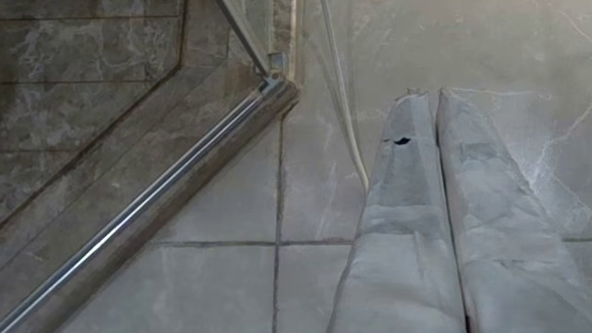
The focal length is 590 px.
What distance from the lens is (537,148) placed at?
62.5cm

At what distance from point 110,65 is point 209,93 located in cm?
12.4

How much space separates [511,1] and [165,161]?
0.433m

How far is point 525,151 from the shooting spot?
0.621m

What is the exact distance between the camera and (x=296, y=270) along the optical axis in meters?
0.628

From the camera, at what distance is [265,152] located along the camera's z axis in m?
0.663

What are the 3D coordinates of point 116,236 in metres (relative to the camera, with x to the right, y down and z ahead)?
(-0.178, 0.070, 0.623)

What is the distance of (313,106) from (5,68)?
0.343m

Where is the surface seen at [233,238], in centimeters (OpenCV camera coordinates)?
(-6.5, 7.6, 64.3)

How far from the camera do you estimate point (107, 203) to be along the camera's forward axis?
2.093ft

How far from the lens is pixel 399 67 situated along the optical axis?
0.668m

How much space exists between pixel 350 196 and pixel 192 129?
0.600 ft

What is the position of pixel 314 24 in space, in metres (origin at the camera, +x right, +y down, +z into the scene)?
(0.021, -0.167, 0.694)

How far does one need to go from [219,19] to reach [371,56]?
17.9cm

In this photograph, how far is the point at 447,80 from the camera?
0.578 m

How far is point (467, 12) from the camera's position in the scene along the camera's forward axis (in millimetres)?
671

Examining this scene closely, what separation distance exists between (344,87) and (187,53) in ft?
0.594

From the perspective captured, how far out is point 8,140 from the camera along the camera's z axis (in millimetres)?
679
